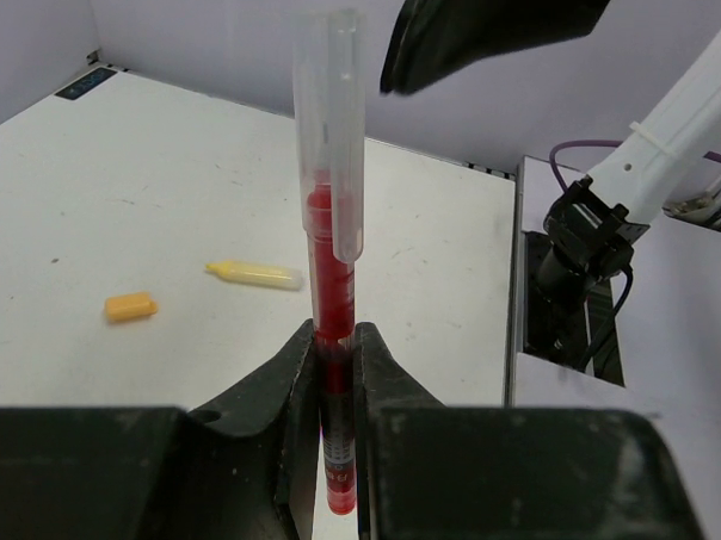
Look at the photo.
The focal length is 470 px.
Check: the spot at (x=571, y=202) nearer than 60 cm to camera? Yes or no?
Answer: Yes
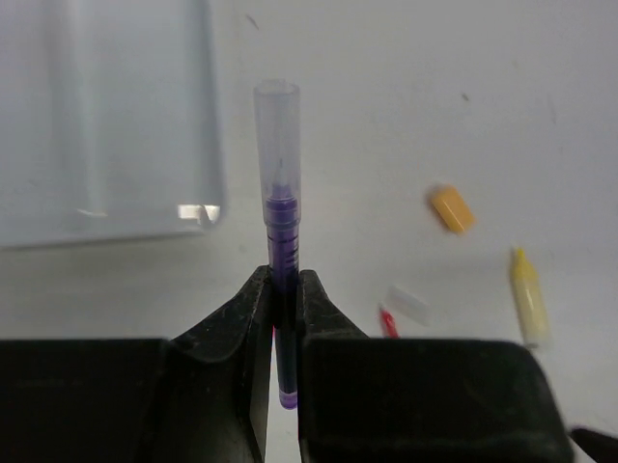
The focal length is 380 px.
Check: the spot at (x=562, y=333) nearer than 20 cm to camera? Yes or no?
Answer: No
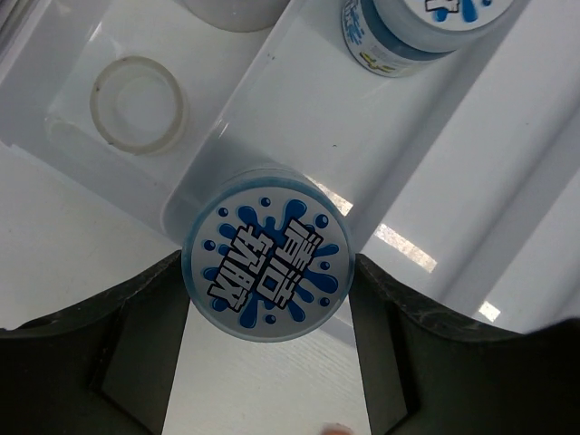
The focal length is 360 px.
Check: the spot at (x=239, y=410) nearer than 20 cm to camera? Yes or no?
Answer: No
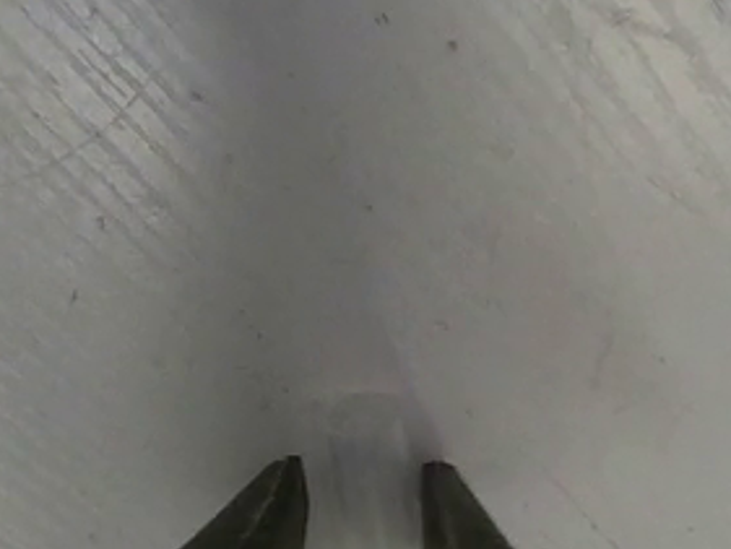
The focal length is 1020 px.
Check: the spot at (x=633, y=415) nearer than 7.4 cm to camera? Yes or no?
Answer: No
